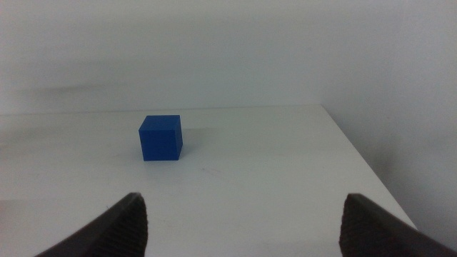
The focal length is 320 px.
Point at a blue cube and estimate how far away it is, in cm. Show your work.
Location: (161, 135)
Opposite edges: (159, 116), (161, 160)
Apparent size = sqrt((161 - 159)^2 + (160 - 116)^2) = 44 px
True size: about 6.8 cm
Depth = focal length * true size / apparent size = 320 * 6.8 / 44 = 49.5 cm
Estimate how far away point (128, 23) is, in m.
0.582
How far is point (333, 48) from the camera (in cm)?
60.6
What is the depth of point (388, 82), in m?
0.636
